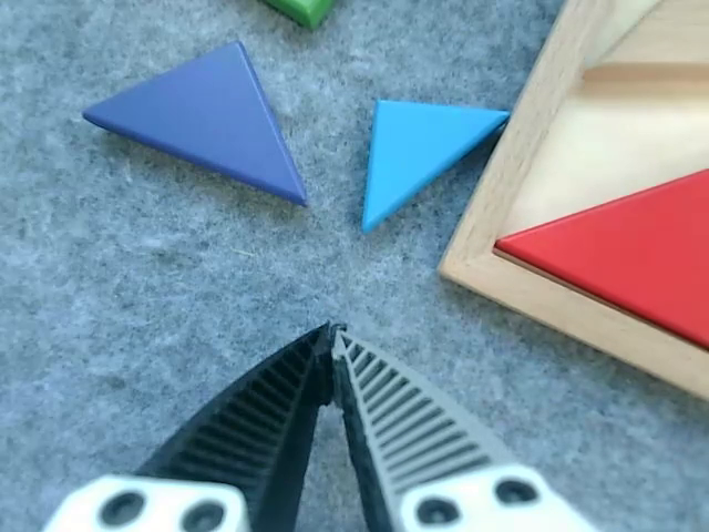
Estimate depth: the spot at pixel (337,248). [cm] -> about 13.4 centimetres
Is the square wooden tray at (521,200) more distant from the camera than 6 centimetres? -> yep
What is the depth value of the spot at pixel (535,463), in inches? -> about 5.0 inches
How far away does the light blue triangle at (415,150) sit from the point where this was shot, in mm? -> about 126 millimetres
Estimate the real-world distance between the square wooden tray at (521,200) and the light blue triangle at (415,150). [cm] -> about 3.0 centimetres
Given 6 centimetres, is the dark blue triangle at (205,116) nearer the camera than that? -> nope
